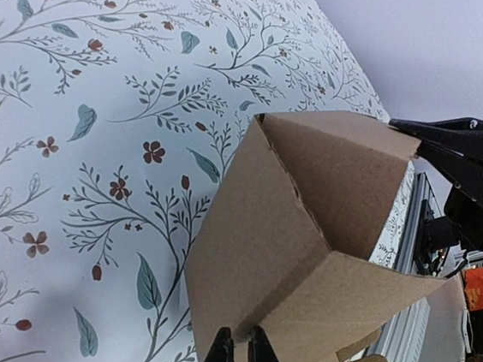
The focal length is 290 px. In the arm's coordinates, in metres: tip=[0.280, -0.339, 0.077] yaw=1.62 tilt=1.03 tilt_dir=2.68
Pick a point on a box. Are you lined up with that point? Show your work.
Box: at (295, 219)
Spot straight below the gripper: (235, 340)
Error right in the image ≈ -0.006 m (measured in the arm's xy plane; from this camera angle, the point appears right of the landing spot)
Error up in the image ≈ 0.036 m
Image right, in the arm's axes = (cos(yaw), sin(yaw)) = (cos(1.62), sin(1.62)) = (-0.049, 0.999)
Image up, in the arm's axes = (-sin(yaw), cos(yaw)) = (-0.999, -0.049)
Move = error right × image right + error up × image up = -0.006 × (-0.049, 0.999) + 0.036 × (-0.999, -0.049) = (-0.036, -0.008) m
Target = tip + move = (0.280, -0.339) + (-0.036, -0.008) = (0.244, -0.347) m
Length of the move = √((-0.036)² + (-0.008)²) = 0.037 m
Lined up (within 0.02 m)? 0.037 ≥ 0.02, so no
